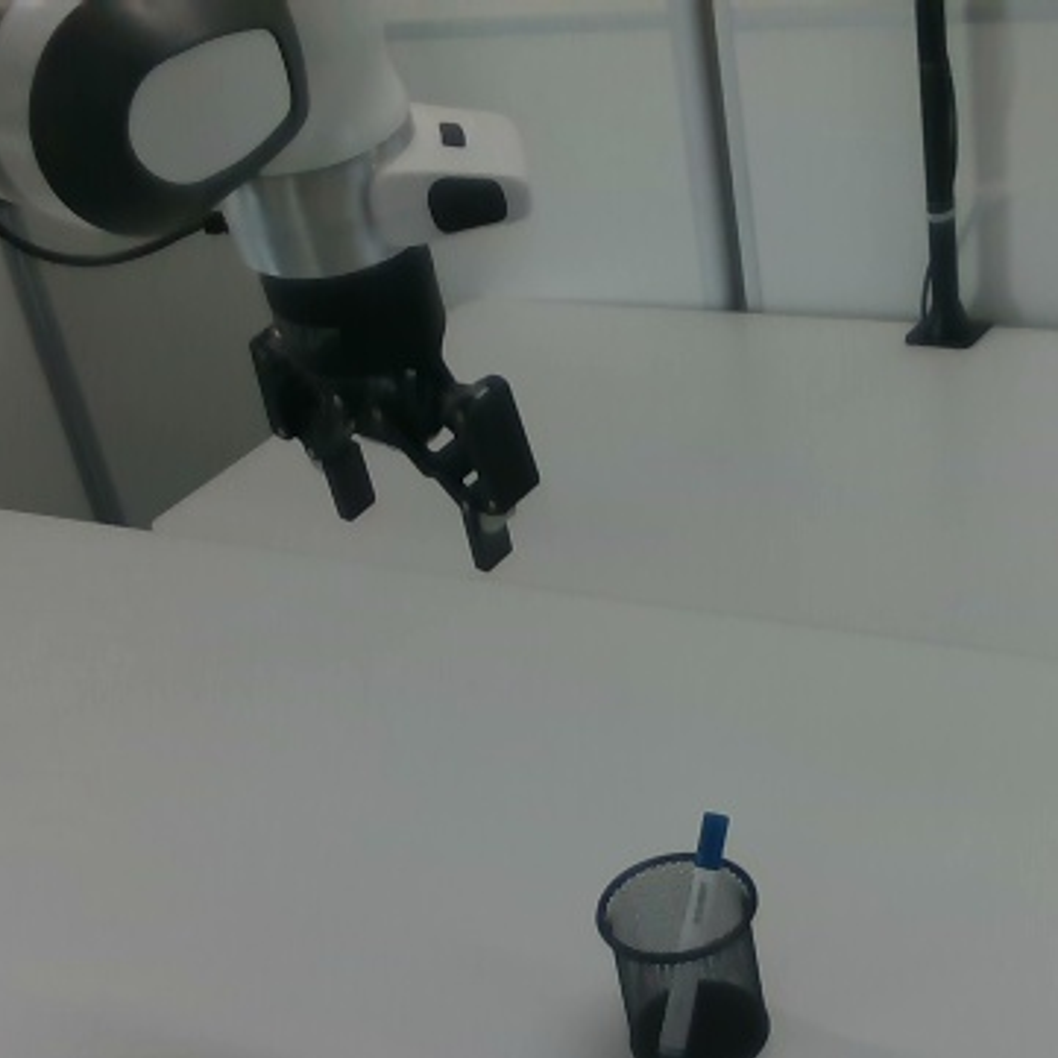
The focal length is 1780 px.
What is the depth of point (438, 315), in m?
0.801
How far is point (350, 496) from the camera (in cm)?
90.4
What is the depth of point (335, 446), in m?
0.886
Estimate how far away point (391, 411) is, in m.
0.815
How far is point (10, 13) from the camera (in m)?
0.621
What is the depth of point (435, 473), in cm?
82.4
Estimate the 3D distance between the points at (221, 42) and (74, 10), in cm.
5.0
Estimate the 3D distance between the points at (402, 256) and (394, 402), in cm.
7.1
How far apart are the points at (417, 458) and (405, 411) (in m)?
0.022
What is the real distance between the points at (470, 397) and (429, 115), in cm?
12.1
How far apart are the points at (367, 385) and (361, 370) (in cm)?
3.6
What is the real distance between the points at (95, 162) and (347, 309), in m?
0.153
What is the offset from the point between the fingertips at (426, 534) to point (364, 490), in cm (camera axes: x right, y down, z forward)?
-3.4, -2.4, 1.8
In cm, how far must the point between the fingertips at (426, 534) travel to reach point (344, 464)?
5.4
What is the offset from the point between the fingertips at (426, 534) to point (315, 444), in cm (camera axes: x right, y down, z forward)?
-5.2, -4.3, -1.8
